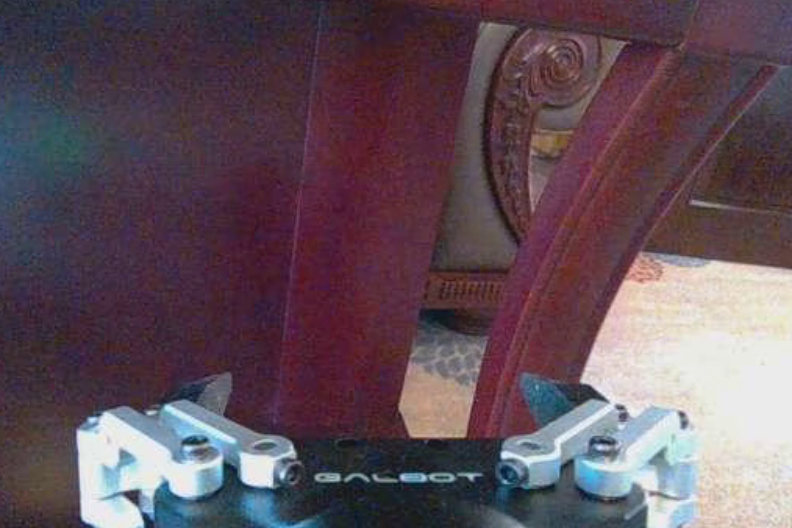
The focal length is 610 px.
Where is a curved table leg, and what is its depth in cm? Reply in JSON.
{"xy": [664, 103], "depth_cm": 30.8}
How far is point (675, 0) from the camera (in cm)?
27.0
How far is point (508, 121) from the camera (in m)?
1.037
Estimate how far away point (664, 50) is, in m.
0.289
